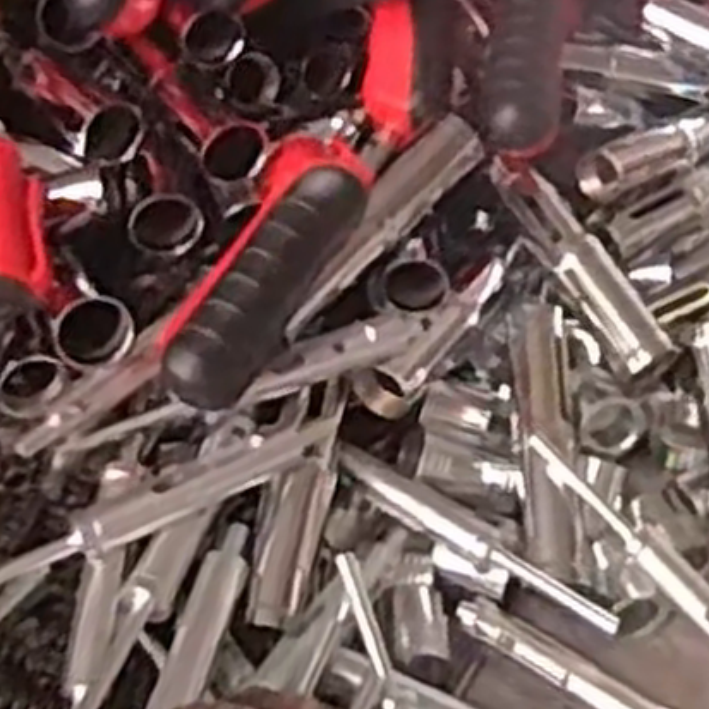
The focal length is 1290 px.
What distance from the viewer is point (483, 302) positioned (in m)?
0.598

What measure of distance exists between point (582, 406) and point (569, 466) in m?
0.031

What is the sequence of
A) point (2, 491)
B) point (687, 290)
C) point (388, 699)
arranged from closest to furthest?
point (388, 699) < point (2, 491) < point (687, 290)

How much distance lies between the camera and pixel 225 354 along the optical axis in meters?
0.493

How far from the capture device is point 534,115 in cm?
57.7

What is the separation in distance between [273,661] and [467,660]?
0.094 metres

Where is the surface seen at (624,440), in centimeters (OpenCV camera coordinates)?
(11.9, 3.8, 57.2)

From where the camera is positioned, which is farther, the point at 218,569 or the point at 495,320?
the point at 495,320

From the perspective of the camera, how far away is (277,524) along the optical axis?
51.7 centimetres

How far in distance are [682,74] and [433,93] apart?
16.9cm

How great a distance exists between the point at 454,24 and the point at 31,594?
1.082 ft

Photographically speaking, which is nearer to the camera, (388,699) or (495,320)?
(388,699)

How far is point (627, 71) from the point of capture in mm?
692

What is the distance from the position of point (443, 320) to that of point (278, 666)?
17.3 centimetres

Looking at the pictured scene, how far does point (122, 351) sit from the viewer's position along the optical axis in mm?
512

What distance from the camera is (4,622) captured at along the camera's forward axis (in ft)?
1.677

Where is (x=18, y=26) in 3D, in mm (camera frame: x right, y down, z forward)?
(-150, -146, 575)

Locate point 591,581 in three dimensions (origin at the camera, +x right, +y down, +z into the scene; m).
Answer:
(0.097, 0.092, 0.533)

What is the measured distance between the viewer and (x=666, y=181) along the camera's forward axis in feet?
2.071

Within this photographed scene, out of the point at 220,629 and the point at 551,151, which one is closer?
the point at 220,629

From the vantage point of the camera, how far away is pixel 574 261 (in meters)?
0.578

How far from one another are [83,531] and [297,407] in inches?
4.02

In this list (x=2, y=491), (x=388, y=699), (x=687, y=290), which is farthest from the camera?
(x=687, y=290)
